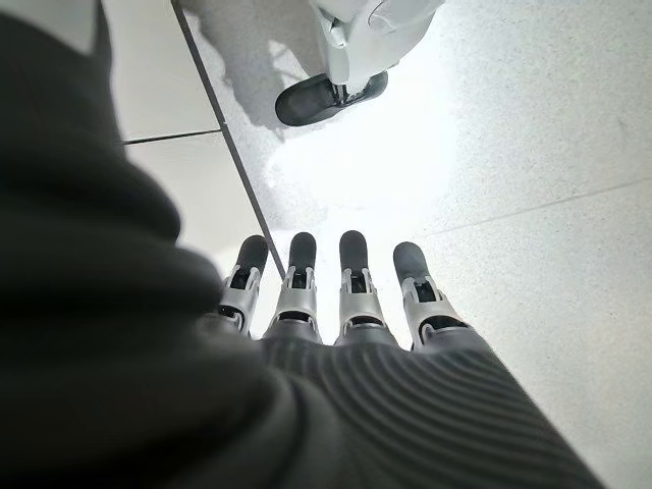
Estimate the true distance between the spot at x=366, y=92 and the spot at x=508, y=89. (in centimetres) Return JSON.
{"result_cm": 22}
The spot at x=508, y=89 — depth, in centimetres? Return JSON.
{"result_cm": 47}
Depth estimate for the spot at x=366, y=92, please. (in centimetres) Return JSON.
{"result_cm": 47}
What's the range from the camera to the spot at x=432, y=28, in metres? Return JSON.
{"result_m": 0.45}
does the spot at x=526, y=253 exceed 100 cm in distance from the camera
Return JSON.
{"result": false}
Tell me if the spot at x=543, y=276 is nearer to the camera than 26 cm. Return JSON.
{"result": false}
